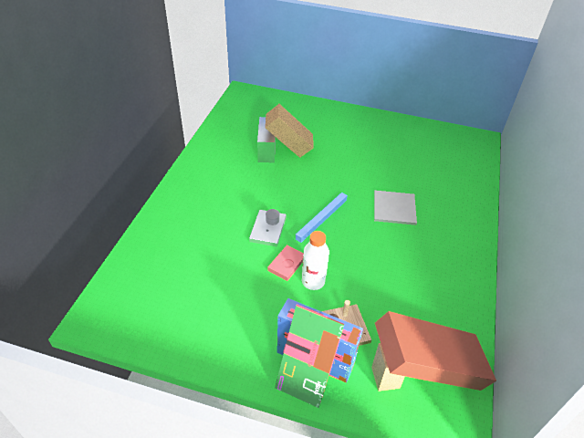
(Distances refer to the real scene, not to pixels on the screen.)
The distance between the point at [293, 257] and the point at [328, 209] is 16.7 cm.
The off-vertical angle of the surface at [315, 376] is 26°.
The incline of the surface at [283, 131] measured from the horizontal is 90°.
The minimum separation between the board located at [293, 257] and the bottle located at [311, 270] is 2.0 cm.
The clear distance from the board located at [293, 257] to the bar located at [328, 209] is 3.2 cm.
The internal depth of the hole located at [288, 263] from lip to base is 0.4 cm.
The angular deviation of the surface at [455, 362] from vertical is 59°.
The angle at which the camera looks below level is 46°.
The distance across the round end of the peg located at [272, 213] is 3.2 cm.
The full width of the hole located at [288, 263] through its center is 2.5 cm.
